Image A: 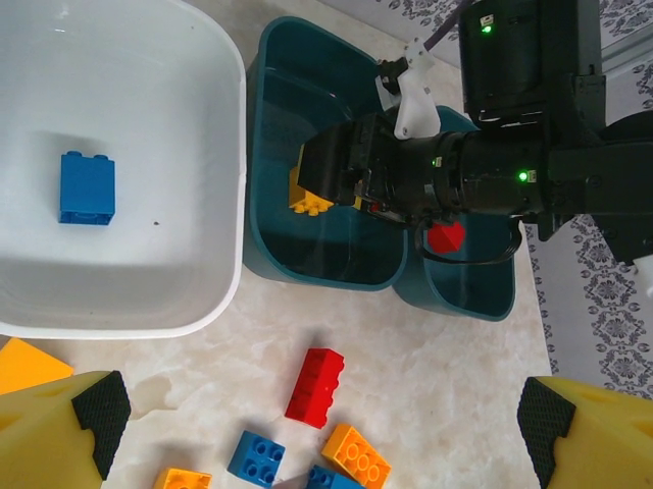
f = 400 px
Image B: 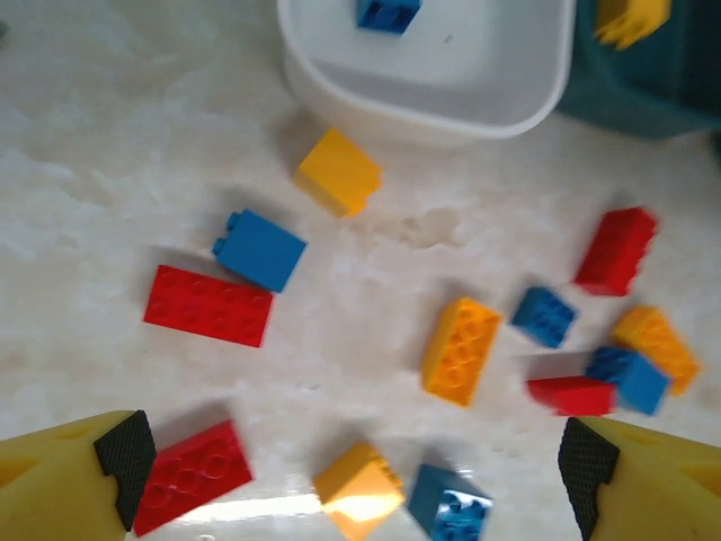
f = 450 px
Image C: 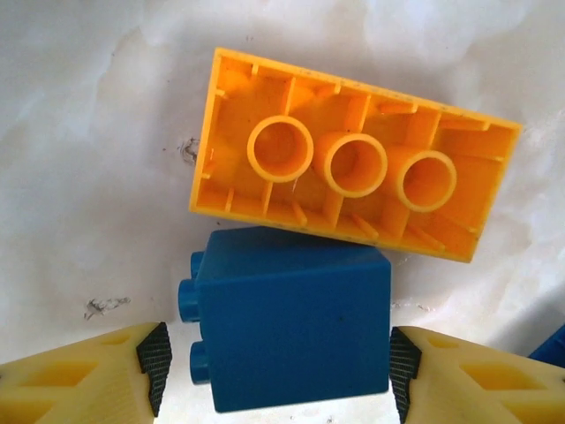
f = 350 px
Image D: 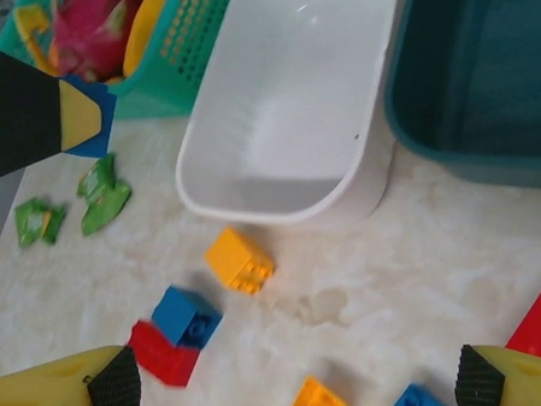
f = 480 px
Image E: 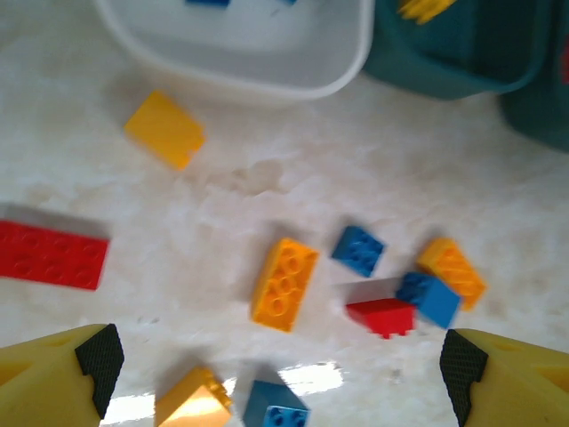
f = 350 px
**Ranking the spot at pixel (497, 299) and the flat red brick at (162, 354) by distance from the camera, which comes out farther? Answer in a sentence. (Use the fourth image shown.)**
The flat red brick at (162, 354) is the more distant one.

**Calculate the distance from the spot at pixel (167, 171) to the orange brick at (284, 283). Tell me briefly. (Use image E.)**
About 11.7 centimeters, straight-line.

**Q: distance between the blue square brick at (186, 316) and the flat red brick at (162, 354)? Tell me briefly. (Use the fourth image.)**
4.4 centimeters or so.

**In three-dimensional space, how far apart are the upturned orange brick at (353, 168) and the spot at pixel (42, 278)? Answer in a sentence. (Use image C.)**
The distance is about 8.9 centimeters.

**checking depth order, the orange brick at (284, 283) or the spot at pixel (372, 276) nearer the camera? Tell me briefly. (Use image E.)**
The orange brick at (284, 283), by the look of it.

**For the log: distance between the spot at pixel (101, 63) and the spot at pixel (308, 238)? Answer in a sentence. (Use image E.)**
My estimate is 19.4 centimeters.

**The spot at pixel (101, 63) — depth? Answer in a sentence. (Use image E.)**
It's 23.3 centimeters away.

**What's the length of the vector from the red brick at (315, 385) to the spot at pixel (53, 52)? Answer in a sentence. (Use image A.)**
They're about 32.7 centimeters apart.

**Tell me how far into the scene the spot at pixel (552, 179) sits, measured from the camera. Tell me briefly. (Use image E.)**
Close to 38.6 centimeters.

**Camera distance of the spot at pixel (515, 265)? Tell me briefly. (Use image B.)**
31.3 centimeters from the camera.

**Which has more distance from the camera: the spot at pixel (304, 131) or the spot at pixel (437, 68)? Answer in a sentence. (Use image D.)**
The spot at pixel (304, 131) is farther.

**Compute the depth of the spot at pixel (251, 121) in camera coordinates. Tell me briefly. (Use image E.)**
Somewhere near 26.8 centimeters.

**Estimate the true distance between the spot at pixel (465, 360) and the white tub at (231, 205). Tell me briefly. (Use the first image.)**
Around 36.7 centimeters, point to point.

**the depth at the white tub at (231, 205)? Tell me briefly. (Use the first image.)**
Close to 29.3 centimeters.

